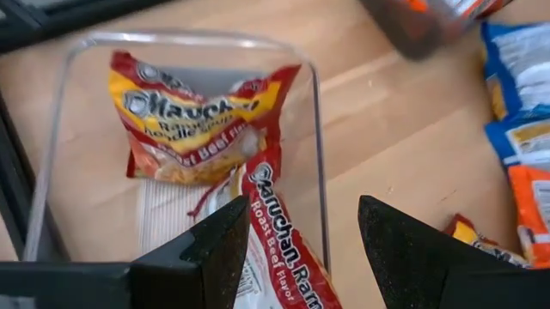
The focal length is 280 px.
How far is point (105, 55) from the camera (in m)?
0.261
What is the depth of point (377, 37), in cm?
31.8
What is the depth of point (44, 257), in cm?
21.3
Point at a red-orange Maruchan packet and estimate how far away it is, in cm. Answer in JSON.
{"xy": [529, 179], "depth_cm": 28.3}
